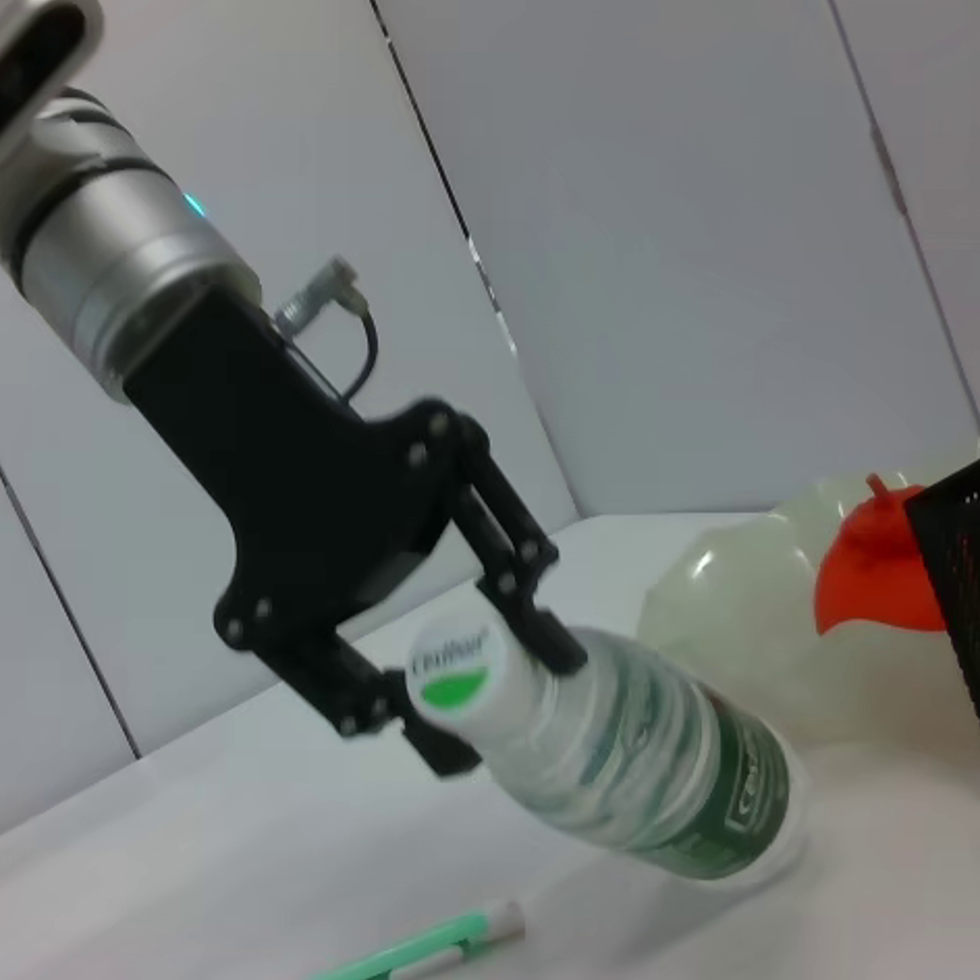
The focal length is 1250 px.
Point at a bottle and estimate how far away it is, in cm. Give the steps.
Location: (621, 752)
Opposite edges: (564, 832), (653, 655)
Apparent size = √((653 - 564)² + (832 - 655)²) = 198 px
True size ≈ 5.9 cm
Depth = focal length · true size / apparent size = 1250 · 5.9 / 198 = 37.2 cm
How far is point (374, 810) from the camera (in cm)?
62.5
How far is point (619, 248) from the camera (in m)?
0.85
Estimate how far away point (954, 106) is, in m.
0.60
